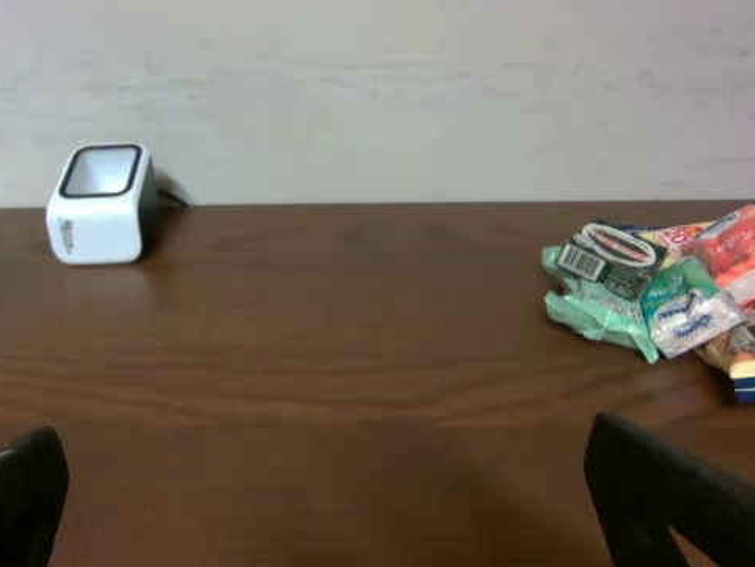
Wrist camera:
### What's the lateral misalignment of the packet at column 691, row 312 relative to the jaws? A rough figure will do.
260 millimeters to the right

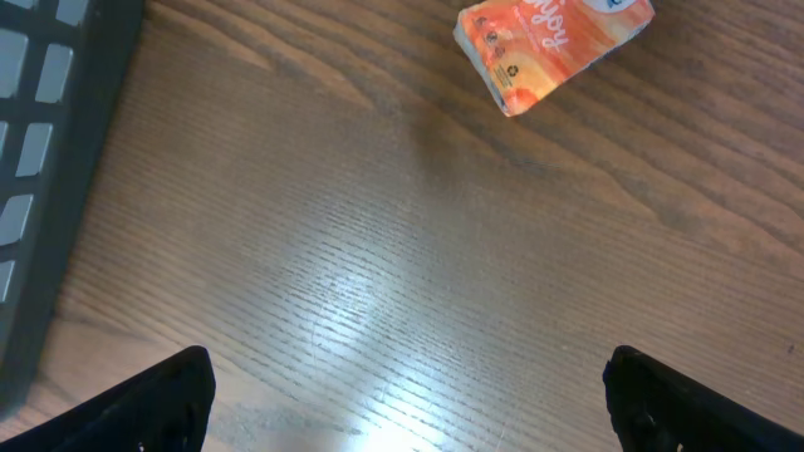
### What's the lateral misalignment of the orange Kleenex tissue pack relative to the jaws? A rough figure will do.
56 millimeters to the right

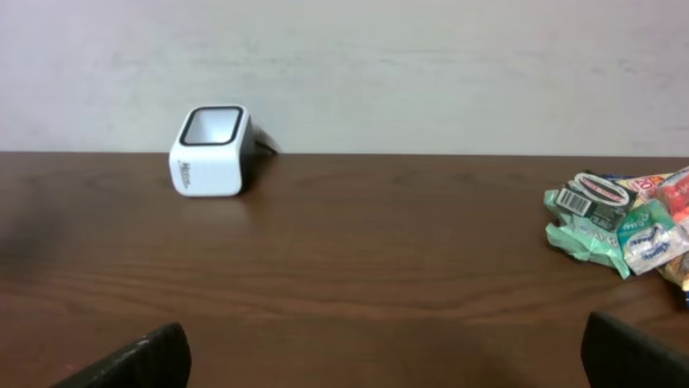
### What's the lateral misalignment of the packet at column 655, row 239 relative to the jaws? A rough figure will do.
256 millimeters to the right

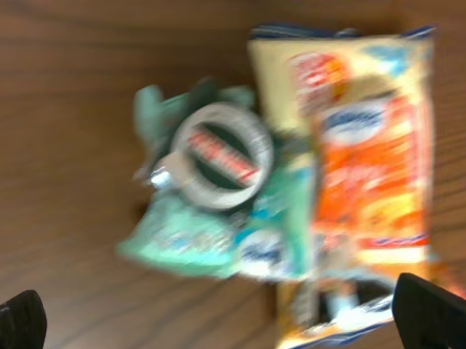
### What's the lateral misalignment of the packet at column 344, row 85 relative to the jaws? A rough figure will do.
85 millimeters to the right

